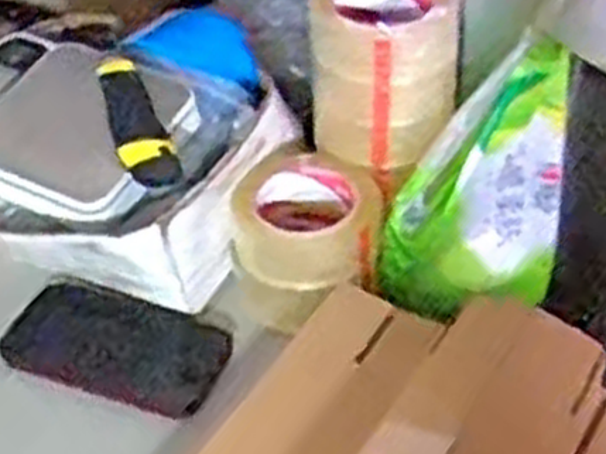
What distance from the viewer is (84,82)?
36.68 inches

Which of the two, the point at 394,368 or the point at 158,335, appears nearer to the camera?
the point at 394,368

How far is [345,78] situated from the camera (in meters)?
0.87

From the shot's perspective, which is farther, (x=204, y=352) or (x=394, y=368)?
(x=204, y=352)

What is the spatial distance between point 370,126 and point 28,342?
30.5 centimetres

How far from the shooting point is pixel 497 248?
1.00 metres

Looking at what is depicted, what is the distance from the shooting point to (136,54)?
0.94 meters

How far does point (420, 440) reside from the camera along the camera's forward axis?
66.8 centimetres

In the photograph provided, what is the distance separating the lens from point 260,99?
0.95 metres

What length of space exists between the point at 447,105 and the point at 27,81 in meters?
0.34

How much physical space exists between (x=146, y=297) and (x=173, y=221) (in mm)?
77

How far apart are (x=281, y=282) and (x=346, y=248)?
0.06 metres

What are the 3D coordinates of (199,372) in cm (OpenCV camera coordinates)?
(-7.7, 10.9, 86.5)

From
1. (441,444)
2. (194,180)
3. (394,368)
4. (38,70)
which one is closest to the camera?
(441,444)

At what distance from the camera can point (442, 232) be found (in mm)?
868

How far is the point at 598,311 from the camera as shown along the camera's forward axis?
1.02 m

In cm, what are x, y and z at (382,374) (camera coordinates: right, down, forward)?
(5.3, 9.8, 75.8)

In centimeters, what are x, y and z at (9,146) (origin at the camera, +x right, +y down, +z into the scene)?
(-22.9, -6.4, 89.9)

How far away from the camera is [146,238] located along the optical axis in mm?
837

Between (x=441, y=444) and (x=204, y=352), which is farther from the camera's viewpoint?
(x=204, y=352)

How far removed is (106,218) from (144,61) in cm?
15.7

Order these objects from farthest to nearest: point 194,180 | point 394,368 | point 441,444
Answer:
point 194,180, point 394,368, point 441,444

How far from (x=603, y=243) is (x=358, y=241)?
0.782 feet
